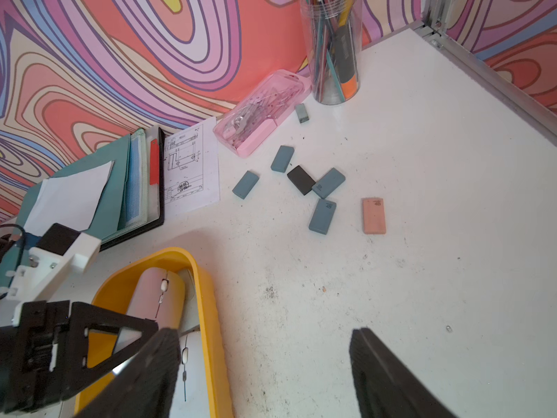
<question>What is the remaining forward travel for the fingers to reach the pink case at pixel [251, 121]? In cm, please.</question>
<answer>42.0</answer>
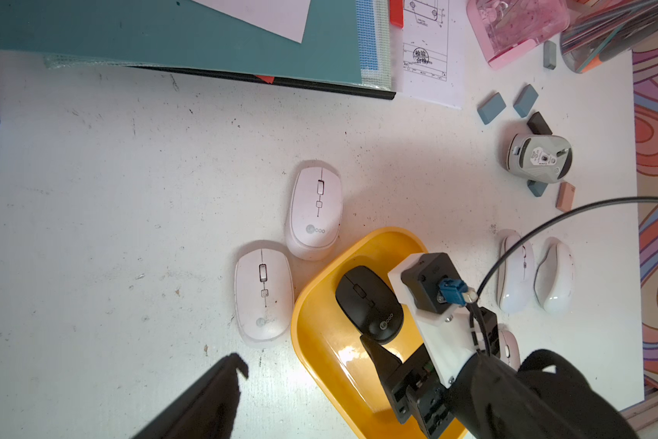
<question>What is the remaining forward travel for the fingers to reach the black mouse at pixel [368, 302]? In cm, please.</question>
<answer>15.1</answer>
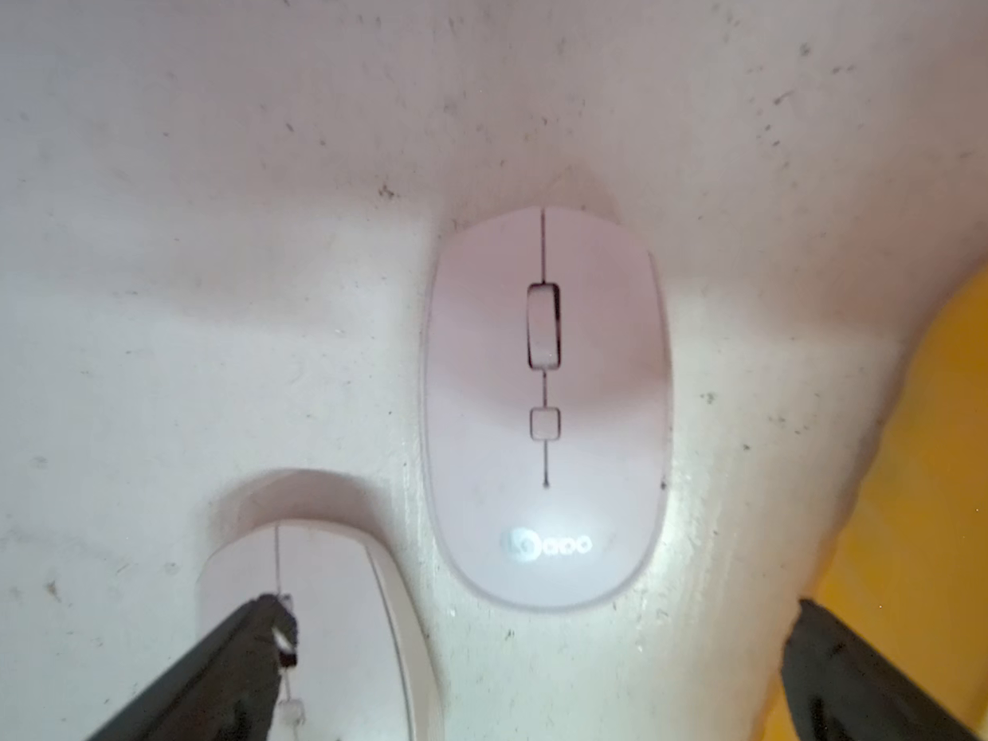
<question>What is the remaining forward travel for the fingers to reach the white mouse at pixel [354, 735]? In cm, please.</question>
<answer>1.9</answer>
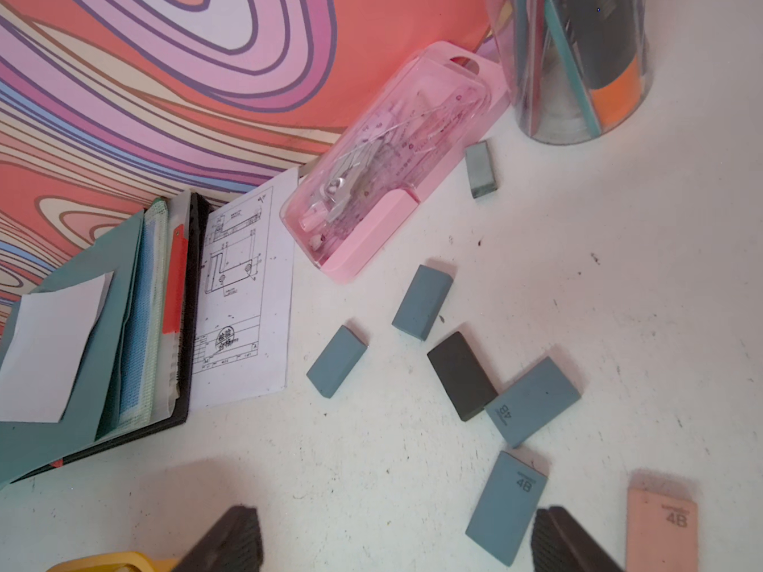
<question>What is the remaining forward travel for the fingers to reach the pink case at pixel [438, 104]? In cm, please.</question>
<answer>28.2</answer>
